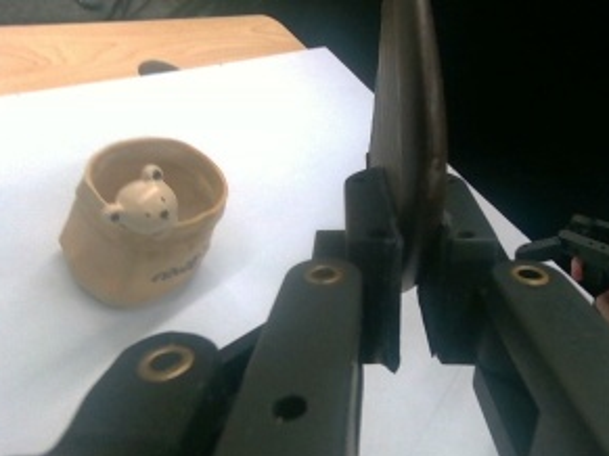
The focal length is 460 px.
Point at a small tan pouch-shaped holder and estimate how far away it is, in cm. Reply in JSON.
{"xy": [130, 266], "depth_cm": 25.2}
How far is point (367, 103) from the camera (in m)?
0.60
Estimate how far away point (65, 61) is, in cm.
40.4
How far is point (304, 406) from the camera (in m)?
0.06
